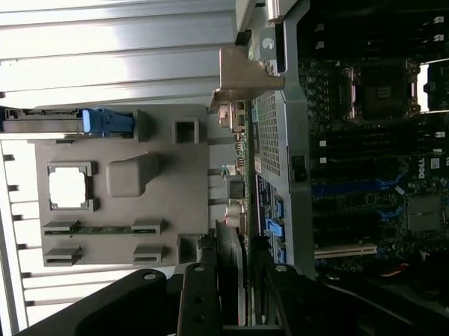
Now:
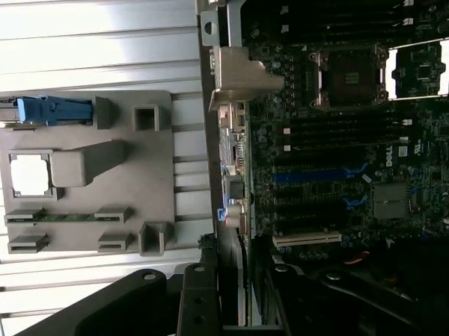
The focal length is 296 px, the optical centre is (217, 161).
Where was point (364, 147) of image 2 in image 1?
[397, 159]
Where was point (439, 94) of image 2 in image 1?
out of view
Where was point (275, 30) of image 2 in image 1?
[310, 46]
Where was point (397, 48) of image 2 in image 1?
[429, 63]
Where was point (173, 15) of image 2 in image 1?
[210, 32]
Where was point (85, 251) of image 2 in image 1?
[120, 264]
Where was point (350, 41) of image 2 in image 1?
[382, 57]
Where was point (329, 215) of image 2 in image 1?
[363, 227]
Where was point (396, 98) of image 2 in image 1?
[429, 111]
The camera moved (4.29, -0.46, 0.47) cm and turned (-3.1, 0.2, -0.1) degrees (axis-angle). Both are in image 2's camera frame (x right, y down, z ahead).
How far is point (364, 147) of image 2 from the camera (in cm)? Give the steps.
Match in image 1: (397, 159)
Lens distortion: small
Corrected for the turn = (397, 159) rotated by (3.1, -0.2, 0.1) degrees = (396, 143)
Shift in x = 396 - 364 = 32 px
Pixels from centre = 396 - 217 = 179 px
Depth = (focal length * move right - pixels from centre * move ahead) / shift = (296 * 4.29 - 179 * 0.47) / 32 = (1269.84 - 84.13) / 32 = 1185.71 / 32 = 37.1 cm
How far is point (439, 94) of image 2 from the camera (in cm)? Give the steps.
Match in image 1: out of view, so can't triangulate
Depth ≈ 31.6 cm
